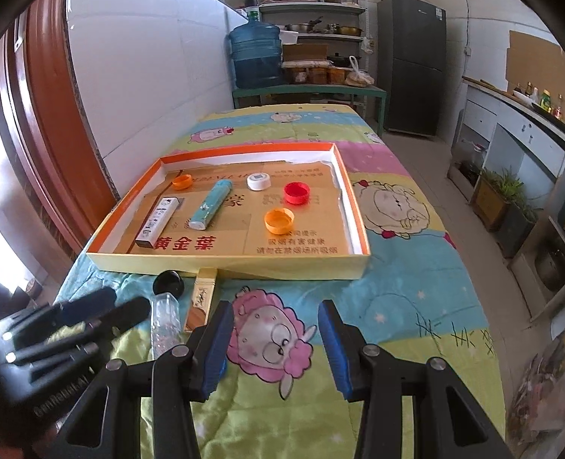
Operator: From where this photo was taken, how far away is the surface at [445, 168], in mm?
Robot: about 1451 mm
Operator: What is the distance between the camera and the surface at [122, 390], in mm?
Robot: about 47 mm
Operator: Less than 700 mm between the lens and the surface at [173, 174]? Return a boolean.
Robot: true
